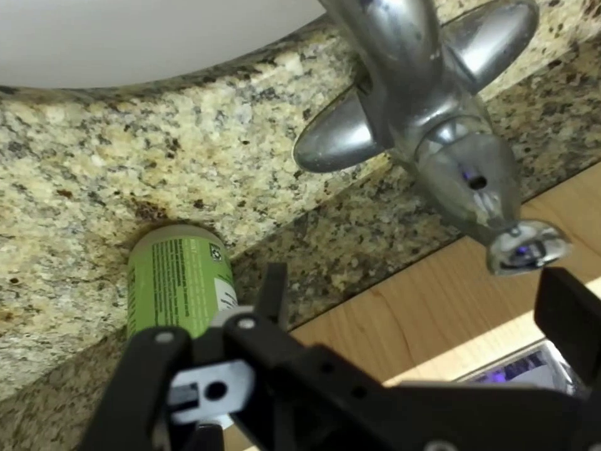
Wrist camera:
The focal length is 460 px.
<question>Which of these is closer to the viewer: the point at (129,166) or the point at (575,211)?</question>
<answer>point at (575,211)</answer>
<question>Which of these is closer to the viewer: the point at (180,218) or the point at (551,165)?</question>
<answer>point at (551,165)</answer>
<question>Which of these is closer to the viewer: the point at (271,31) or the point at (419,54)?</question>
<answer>point at (419,54)</answer>
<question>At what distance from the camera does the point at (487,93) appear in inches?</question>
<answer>11.2</answer>
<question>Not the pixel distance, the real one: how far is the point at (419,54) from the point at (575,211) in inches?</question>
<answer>5.1</answer>
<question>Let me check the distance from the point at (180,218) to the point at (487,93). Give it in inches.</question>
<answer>8.4</answer>
